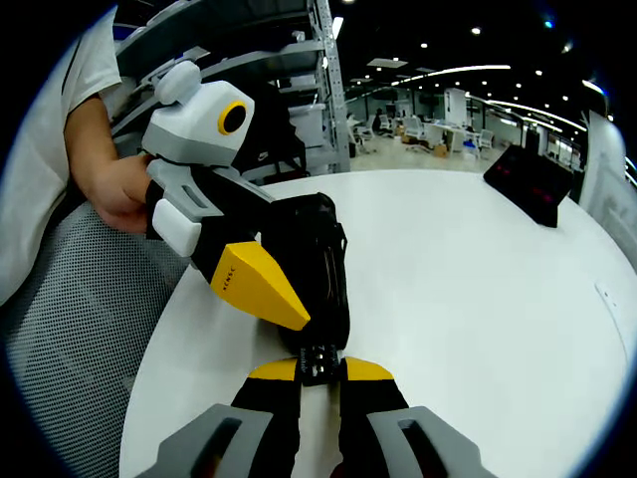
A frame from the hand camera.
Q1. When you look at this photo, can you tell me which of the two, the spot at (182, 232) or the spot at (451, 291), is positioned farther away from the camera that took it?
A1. spot at (451, 291)

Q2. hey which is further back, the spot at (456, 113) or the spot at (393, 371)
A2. spot at (456, 113)

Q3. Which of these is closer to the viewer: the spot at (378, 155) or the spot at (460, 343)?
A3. spot at (460, 343)

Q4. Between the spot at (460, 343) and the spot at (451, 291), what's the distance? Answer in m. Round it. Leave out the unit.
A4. 0.05

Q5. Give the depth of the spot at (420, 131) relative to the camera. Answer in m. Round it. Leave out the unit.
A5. 3.57

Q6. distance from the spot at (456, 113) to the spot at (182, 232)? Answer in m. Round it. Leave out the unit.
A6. 6.03

